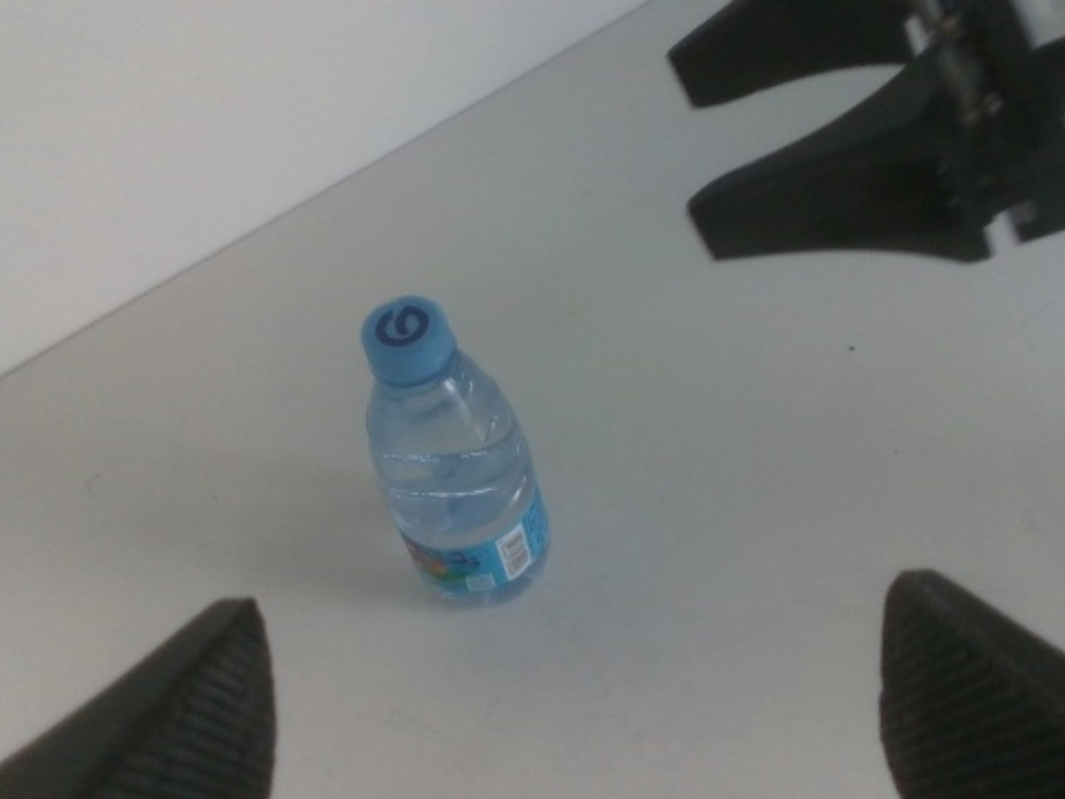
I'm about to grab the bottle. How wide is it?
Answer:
59mm
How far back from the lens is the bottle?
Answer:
375mm
